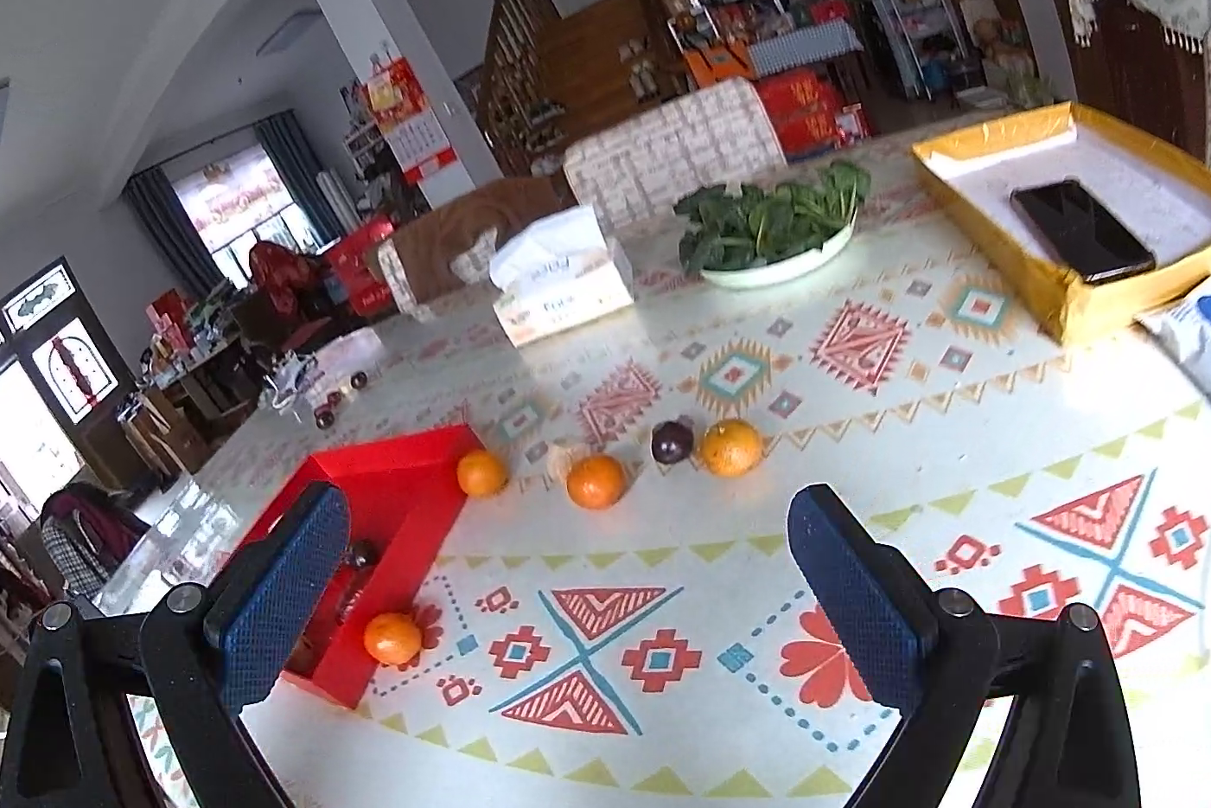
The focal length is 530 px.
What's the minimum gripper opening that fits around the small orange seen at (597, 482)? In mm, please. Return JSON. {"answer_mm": 35}
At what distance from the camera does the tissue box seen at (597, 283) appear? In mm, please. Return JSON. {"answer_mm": 530}
